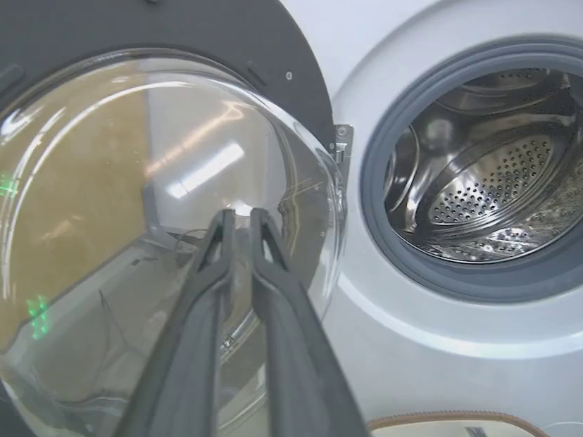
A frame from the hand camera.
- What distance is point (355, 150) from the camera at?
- 46.2 centimeters
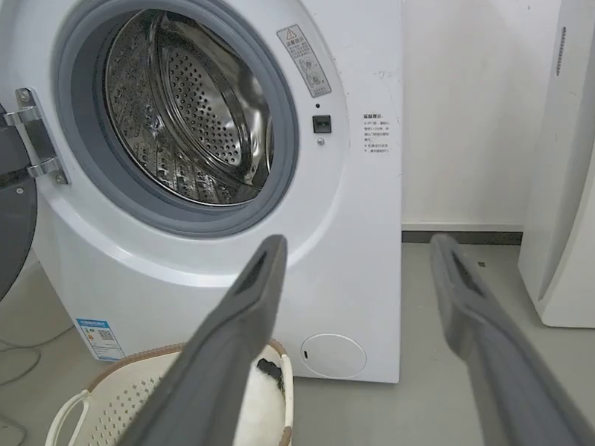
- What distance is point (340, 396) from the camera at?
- 65.7 centimeters
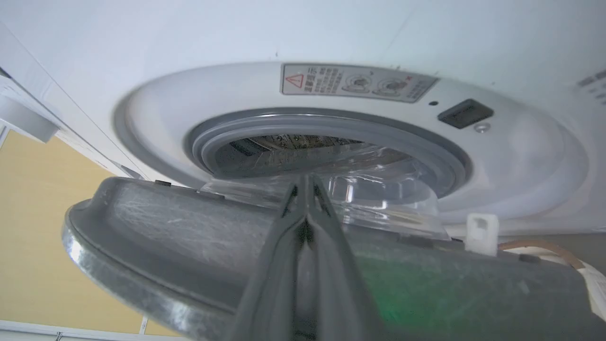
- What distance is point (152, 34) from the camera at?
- 9.5 centimeters
